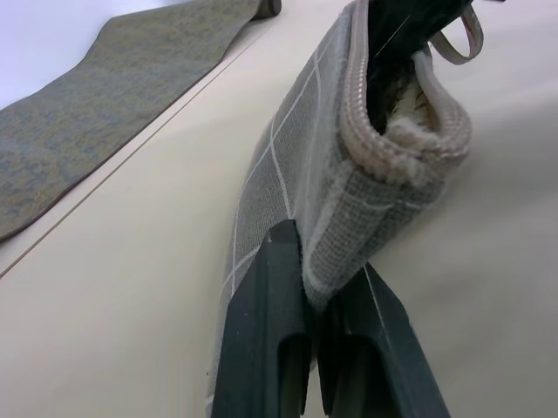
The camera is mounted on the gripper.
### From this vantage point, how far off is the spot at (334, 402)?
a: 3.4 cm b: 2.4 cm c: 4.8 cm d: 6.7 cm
d

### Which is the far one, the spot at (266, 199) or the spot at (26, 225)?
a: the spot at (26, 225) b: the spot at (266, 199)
a

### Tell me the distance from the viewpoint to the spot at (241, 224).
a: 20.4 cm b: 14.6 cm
b

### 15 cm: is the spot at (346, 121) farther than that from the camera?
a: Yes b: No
b

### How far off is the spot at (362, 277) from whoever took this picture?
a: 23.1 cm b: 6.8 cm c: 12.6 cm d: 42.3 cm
b

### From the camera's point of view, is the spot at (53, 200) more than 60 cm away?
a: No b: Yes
a

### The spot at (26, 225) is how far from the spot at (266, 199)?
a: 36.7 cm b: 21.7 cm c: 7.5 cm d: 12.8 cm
b

